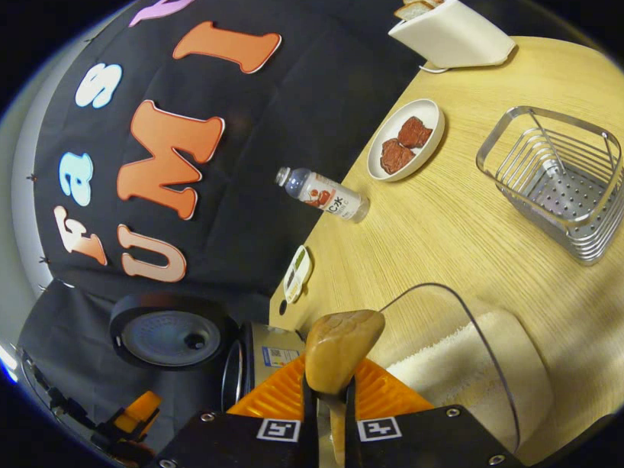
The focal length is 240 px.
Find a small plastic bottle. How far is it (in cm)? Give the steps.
Pixel: (324, 193)
Opposite edges: (277, 172), (366, 214)
Span in the image = √((366 - 277)² + (214 - 172)²) = 98 px
Physical span ≈ 19.2 cm
Distance = focal length × physical span / span in the image = 240 × 19.2 / 98 = 47.0 cm
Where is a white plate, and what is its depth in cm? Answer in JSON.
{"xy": [405, 140], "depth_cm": 40.2}
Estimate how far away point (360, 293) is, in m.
0.401
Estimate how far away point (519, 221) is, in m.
0.184
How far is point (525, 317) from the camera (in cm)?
14.7
